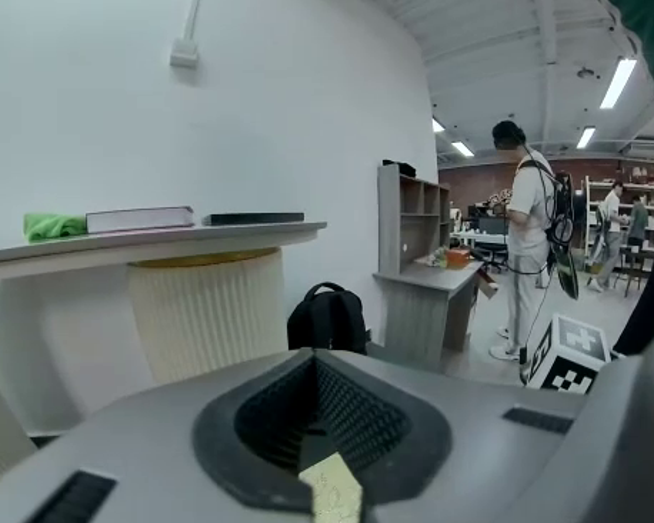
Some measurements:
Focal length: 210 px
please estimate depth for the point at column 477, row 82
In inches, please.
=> 77.8 inches
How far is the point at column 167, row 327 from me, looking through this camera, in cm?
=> 24.4 centimeters
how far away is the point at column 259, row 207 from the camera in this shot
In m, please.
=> 0.699 meters
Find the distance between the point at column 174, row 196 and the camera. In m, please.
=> 0.519 meters
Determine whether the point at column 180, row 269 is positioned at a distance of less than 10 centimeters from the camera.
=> no
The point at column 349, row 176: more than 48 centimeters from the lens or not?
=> yes
